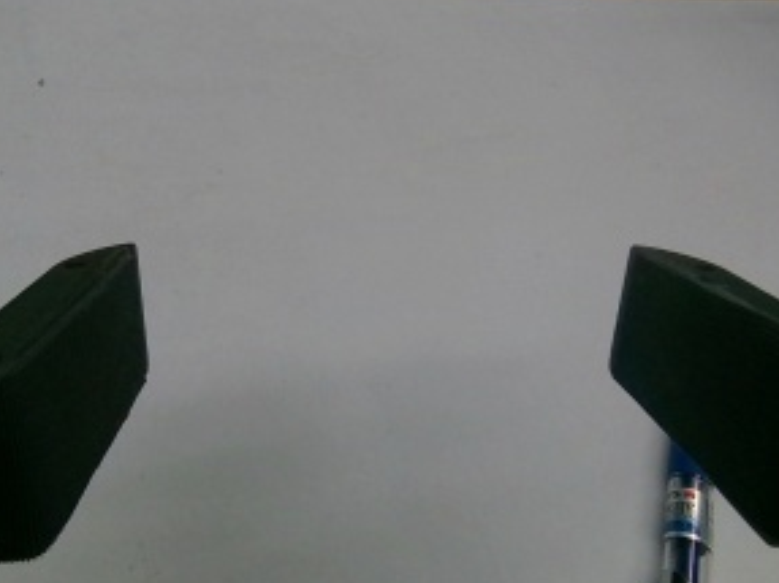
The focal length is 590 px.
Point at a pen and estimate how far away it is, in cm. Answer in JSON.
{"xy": [688, 516], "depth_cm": 16.5}
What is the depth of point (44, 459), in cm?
7.0
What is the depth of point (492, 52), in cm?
34.5
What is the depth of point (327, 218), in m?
0.234
